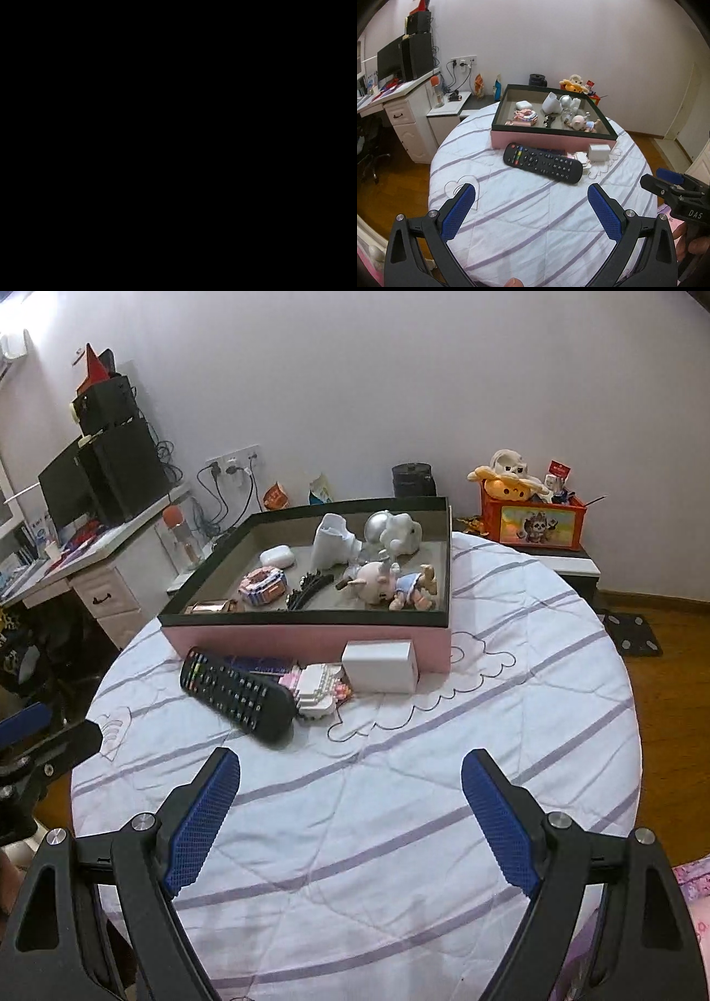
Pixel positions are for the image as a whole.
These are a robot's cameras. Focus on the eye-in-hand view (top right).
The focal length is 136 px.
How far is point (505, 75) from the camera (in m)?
1.070
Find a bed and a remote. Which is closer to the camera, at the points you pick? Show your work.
Bed: at (524, 212), depth ≈ 18.9 cm
Remote: at (543, 162), depth ≈ 24.2 cm
Depths: 18.9 < 24.2
Answer: bed
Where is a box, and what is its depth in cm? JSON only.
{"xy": [551, 138], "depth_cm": 26.5}
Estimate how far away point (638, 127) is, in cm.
162.3
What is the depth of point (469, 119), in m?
0.346
